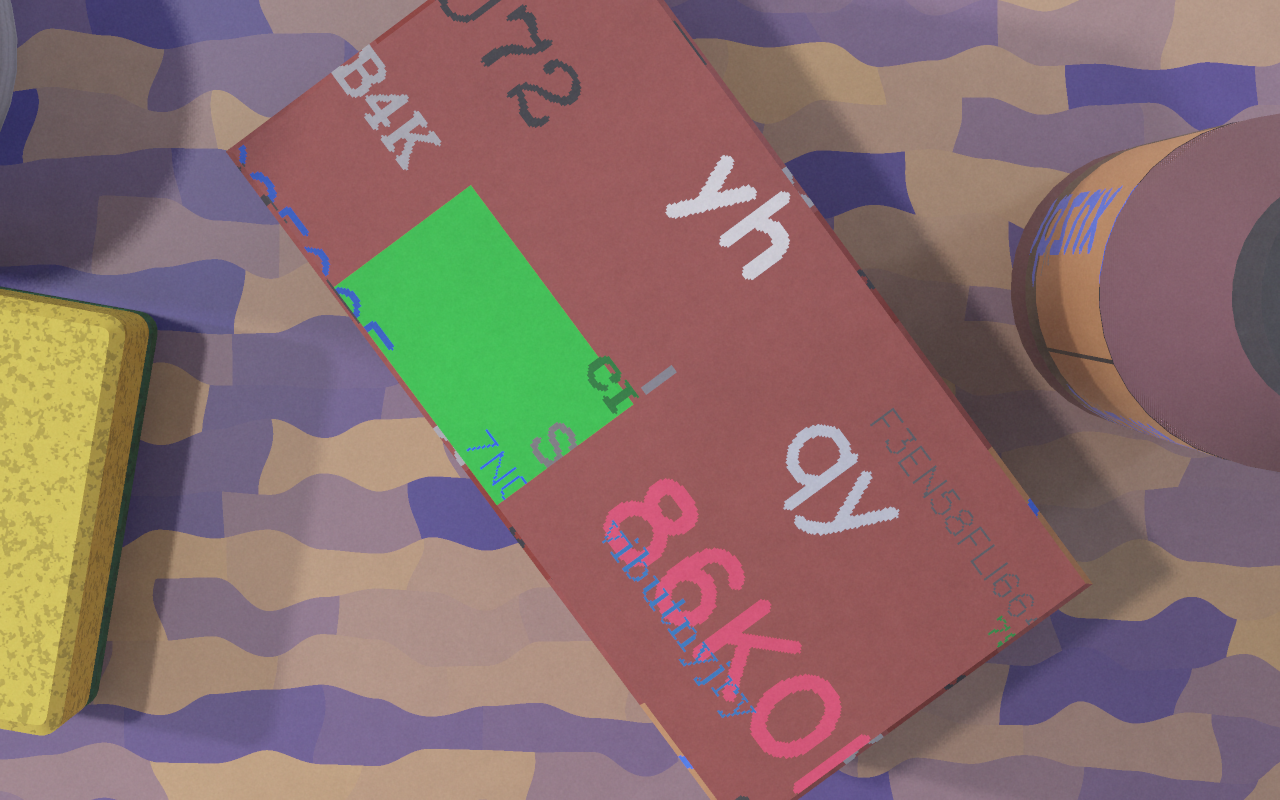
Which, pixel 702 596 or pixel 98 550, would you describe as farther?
pixel 98 550

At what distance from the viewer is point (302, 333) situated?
388 mm

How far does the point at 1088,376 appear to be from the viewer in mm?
340

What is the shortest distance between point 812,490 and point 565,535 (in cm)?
3.4

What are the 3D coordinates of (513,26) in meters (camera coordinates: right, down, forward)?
(-0.017, -0.050, 0.311)

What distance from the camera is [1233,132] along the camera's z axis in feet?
0.98

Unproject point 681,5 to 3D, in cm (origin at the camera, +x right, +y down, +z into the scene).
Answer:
(0.7, -6.5, 38.5)

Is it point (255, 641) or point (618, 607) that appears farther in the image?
point (255, 641)

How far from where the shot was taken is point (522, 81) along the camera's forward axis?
1.023 ft

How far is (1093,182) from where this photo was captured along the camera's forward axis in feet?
1.15

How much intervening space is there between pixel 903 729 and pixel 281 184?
14.8 cm

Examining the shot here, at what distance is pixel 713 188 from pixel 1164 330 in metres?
0.06

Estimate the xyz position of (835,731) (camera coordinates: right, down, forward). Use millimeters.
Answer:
(26, 45, 317)

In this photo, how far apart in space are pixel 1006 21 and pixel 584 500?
12.4cm

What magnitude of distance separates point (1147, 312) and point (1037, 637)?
4.27 inches

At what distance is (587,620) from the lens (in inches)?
12.44

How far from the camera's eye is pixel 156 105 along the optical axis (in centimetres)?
38.6

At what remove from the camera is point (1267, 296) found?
0.862 feet

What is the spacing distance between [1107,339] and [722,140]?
0.06 m

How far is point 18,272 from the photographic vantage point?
388mm
